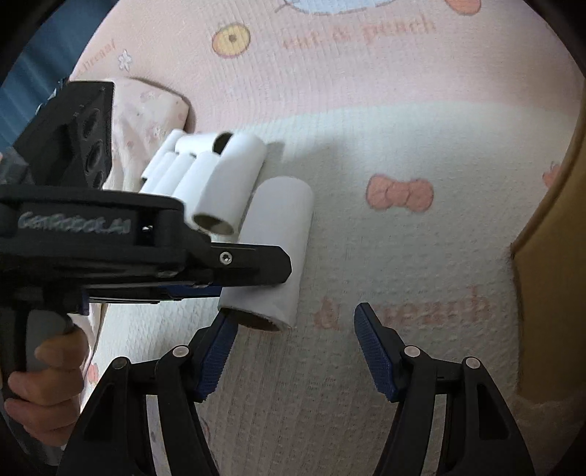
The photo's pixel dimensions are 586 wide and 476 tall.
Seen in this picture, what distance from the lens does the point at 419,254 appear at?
0.421 ft

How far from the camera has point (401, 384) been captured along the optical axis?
0.061m

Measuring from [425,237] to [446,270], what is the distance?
1.05 inches

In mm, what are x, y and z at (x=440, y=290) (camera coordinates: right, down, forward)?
(87, 26, 113)

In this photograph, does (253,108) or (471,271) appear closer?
(471,271)

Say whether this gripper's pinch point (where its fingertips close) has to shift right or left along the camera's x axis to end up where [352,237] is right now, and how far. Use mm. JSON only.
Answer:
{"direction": "right", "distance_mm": 38}

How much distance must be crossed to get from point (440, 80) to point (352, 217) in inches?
9.49

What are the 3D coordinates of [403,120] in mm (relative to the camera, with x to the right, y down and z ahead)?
(110, -129, 186)

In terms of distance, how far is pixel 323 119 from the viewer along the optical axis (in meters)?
0.227

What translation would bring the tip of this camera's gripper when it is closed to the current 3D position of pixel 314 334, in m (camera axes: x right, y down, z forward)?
(0.011, 0.017, 0.002)

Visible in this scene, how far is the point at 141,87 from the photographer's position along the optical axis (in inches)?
10.55

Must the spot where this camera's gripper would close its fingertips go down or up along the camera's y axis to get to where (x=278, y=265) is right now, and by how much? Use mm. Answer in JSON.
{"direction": "up", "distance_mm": 28}

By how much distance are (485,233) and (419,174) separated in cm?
7.0

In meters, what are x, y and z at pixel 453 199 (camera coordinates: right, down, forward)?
(0.116, -0.035, 0.133)

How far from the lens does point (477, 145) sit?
141mm

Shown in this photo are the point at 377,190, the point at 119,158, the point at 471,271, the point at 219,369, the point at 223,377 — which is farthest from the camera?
the point at 119,158

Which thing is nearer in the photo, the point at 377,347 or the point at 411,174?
the point at 377,347

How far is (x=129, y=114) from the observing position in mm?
254

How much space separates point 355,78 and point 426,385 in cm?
31.7

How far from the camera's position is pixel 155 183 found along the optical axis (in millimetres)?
233

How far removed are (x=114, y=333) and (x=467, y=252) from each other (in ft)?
1.199

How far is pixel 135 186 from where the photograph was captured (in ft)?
0.853

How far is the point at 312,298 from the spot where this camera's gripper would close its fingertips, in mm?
17

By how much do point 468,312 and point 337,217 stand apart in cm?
11.2

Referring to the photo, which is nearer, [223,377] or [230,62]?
[223,377]

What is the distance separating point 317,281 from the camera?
147mm

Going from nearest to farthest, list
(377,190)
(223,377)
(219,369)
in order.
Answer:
(219,369) < (223,377) < (377,190)
